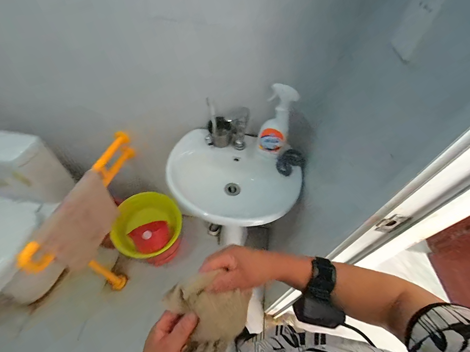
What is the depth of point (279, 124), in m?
0.734
